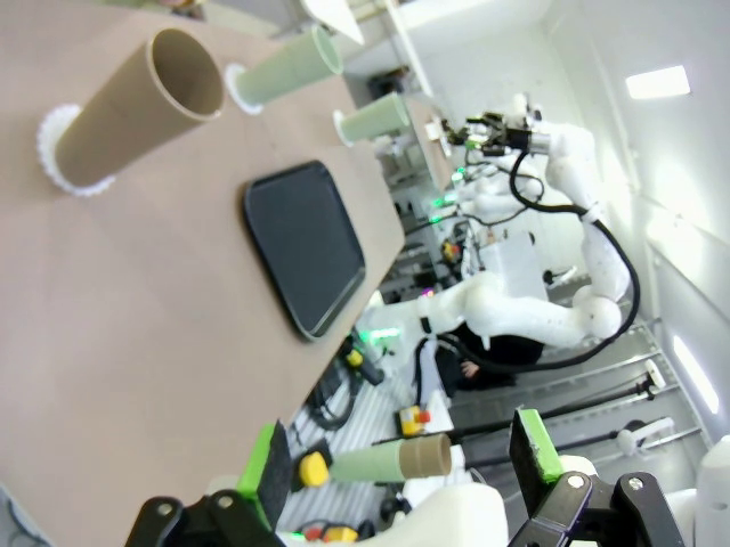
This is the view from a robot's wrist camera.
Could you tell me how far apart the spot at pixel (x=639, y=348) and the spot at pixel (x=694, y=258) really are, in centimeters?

About 156.0cm.

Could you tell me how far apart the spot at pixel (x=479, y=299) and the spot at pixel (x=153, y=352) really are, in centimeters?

About 83.6cm.

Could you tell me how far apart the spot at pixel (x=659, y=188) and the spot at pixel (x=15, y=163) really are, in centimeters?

About 432.8cm.

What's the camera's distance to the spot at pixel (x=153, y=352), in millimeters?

The spot at pixel (x=153, y=352) sits about 367mm away.

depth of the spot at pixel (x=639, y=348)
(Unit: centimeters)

About 401.3cm.

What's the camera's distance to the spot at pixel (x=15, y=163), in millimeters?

Maybe 255mm.

